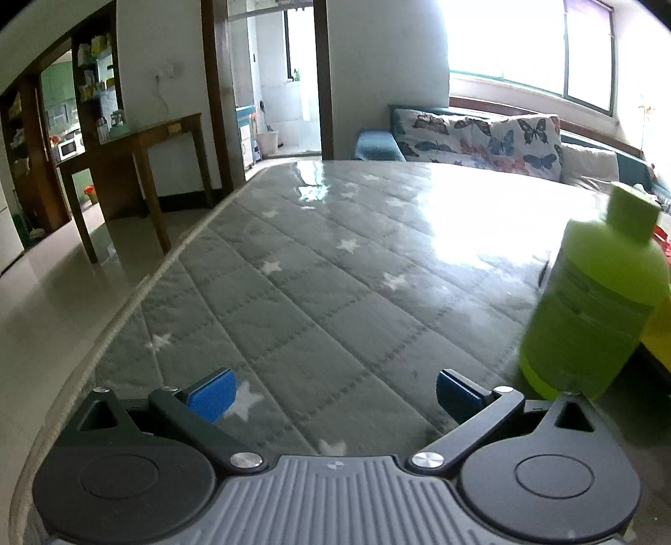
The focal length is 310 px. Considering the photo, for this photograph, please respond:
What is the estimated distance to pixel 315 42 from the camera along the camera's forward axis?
1.409 m

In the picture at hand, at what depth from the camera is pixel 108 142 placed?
3.989 feet

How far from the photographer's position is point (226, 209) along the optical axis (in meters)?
0.373

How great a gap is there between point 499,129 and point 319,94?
1099mm

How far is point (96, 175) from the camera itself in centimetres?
197.0

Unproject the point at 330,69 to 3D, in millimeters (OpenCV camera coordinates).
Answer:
(-39, -1388, 1530)

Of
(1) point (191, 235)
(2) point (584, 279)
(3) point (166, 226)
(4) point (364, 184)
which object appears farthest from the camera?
(3) point (166, 226)

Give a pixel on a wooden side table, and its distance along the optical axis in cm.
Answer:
(138, 155), 123.2 cm

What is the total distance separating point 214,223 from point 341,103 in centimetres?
174.2

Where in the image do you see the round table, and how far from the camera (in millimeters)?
[336, 252], 270 millimeters

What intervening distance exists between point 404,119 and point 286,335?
171.7cm

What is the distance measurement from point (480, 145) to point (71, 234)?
350.5 cm

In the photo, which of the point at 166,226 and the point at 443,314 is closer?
the point at 443,314

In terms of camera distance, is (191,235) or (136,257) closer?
(191,235)

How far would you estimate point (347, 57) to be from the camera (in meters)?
1.477

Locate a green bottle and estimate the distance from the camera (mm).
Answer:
(591,302), 97 mm

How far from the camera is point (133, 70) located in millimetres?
1459

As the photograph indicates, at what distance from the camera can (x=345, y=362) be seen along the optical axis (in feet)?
0.569

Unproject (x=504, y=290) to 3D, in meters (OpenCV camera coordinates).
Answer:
(0.130, -0.006, 0.219)

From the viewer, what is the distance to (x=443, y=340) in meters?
0.183
